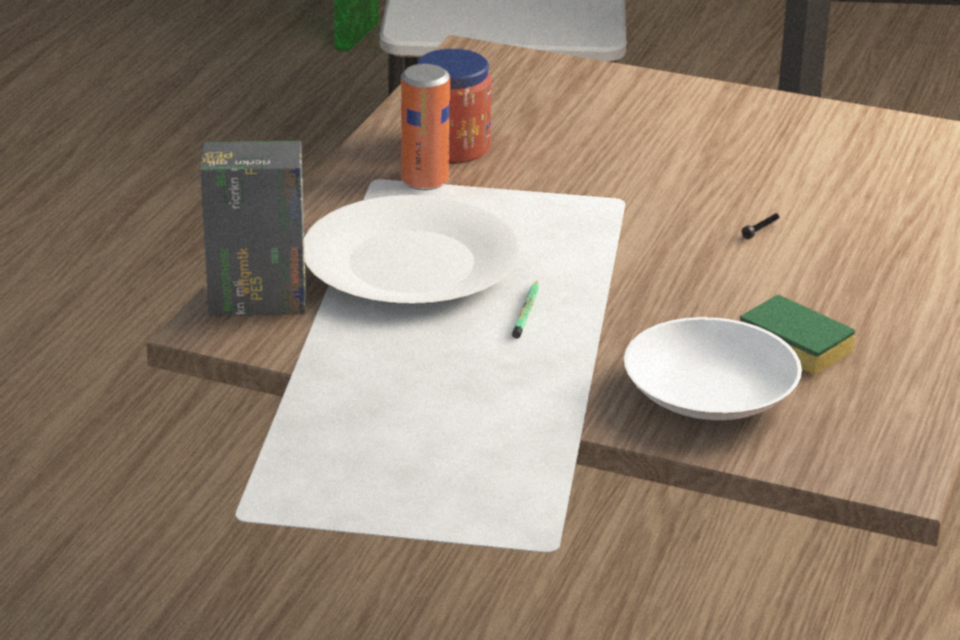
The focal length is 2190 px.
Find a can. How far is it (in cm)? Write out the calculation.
Location: (425, 127)
Edges: (425, 64), (425, 189)
Apparent size = 189 - 64 = 125 px
True size: about 14.0 cm
Depth = focal length * true size / apparent size = 2190 * 14.0 / 125 = 245.3 cm
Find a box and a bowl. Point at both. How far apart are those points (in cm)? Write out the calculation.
Box: at (253, 227), depth: about 216.4 cm
Bowl: at (712, 367), depth: about 213.8 cm
Gap in the image plane: about 47.2 cm
Depth gap = 216.4 - 213.8 = 2.6 cm
Straight-line distance = sqrt(gap in the image plane^2 + depth gap^2) = sqrt(47.2^2 + 2.6^2) = 47.3 cm
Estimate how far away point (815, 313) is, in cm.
218.4
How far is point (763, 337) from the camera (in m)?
2.140
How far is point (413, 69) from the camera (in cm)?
240.7
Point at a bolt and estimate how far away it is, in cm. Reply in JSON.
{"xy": [751, 230], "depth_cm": 235.8}
